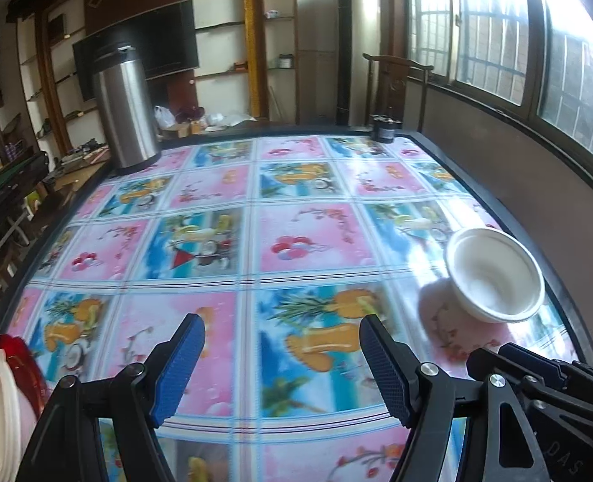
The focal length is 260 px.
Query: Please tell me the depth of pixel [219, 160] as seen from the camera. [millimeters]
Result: 489 mm
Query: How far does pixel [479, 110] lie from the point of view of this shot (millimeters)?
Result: 985 mm
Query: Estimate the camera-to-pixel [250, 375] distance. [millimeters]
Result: 184 mm
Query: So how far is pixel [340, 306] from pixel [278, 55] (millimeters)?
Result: 2229 mm
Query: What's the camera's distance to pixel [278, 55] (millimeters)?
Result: 1755 mm
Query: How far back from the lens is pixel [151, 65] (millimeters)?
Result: 1578 mm
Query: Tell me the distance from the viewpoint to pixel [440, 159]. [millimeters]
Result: 512 mm
